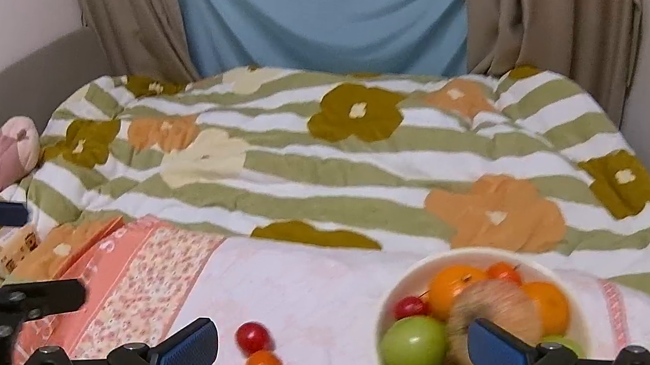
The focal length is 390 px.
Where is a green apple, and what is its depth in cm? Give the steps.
Pixel: (413, 347)
Endpoints: (380, 357), (448, 342)
Size in the image = sqrt((448 - 380)**2 + (357 - 342)**2) = 70 px
Actual size ~ 5.3 cm
Depth = focal length * actual size / size in the image = 390 * 5.3 / 70 = 29.5 cm
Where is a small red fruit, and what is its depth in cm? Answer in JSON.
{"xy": [254, 337], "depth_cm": 33.2}
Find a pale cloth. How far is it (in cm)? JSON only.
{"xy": [323, 284], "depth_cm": 39.9}
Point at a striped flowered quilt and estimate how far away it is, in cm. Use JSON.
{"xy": [334, 158], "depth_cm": 88.3}
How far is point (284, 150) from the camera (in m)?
0.924
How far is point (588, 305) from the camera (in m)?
0.336
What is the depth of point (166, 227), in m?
0.506
